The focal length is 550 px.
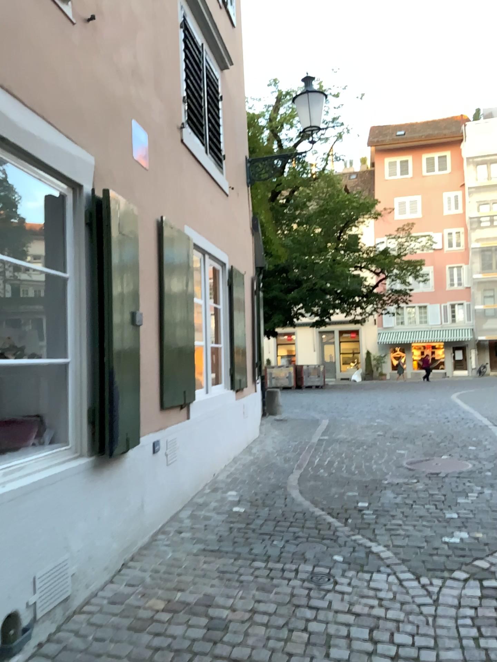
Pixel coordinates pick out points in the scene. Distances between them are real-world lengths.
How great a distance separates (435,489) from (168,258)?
300 centimetres

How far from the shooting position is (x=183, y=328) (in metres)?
4.60

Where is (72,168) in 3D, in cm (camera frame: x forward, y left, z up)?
(295, 93, 83)

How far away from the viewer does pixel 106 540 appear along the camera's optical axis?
310 centimetres

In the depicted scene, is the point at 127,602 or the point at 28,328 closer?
the point at 127,602

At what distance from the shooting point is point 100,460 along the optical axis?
3.08m

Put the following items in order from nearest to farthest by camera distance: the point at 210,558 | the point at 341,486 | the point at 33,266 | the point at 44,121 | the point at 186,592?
the point at 44,121
the point at 186,592
the point at 33,266
the point at 210,558
the point at 341,486

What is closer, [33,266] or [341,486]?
[33,266]

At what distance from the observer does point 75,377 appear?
10.1 feet

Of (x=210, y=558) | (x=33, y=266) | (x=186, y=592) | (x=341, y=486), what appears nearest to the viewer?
(x=186, y=592)

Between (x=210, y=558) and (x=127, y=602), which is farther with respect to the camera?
(x=210, y=558)

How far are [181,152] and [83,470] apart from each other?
3.14 meters

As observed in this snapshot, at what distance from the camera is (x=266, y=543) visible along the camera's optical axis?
3.60 m

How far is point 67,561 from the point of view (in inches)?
106

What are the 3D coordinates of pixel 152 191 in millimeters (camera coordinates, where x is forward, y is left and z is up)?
(4145, 711, 995)

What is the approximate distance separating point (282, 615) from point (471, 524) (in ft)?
6.00

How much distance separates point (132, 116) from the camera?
3.82 m

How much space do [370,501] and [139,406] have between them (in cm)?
216

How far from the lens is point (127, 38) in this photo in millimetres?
3785

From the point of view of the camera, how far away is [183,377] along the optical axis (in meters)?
4.54

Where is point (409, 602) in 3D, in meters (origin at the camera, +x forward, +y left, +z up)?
(2.82, -0.83, -1.43)

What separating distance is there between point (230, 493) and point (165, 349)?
143 centimetres

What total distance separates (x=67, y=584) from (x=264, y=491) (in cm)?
230
